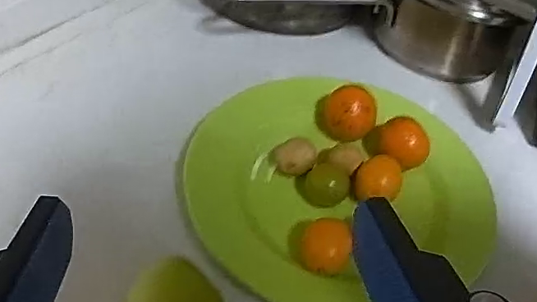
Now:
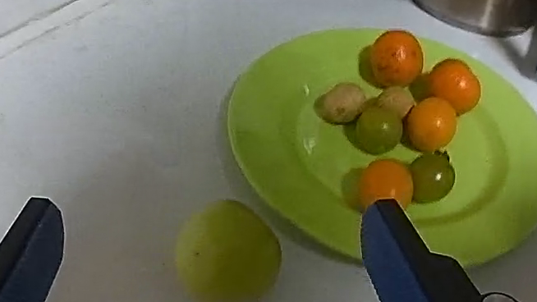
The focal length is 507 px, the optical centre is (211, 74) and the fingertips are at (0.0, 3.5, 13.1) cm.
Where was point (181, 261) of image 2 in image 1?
out of view
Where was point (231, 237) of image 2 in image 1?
[178, 292]
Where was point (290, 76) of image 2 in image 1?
[246, 128]
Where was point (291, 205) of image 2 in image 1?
[238, 258]
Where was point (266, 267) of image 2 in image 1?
out of view
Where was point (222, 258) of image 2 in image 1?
out of view
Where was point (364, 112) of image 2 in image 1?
[314, 167]
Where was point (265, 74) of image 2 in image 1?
[223, 124]
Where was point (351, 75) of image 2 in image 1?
[305, 127]
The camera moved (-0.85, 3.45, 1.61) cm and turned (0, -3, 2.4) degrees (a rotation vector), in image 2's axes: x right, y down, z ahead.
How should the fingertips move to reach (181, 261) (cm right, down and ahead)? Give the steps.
In image 1: out of view, so can't triangulate
Depth ≈ 21.3 cm
Right of the camera ≈ -1.3 cm
Down from the camera ≈ 8.3 cm
Offset = (right, down, depth) - fingertips = (-1.3, 8.3, 21.3) - (0.0, 3.5, 13.1) = (-1.3, 4.8, 8.2) cm
Between the fingers? no
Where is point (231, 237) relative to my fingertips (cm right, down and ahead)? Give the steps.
In image 1: (178, 292)
Lens distortion: too large to triangulate
Depth ≈ 21.0 cm
Right of the camera ≈ 0.9 cm
Down from the camera ≈ 7.0 cm
Offset = (right, down, depth) - fingertips = (0.9, 7.0, 21.0) - (0.0, 3.5, 13.1) = (0.9, 3.5, 7.9) cm
Between the fingers? no
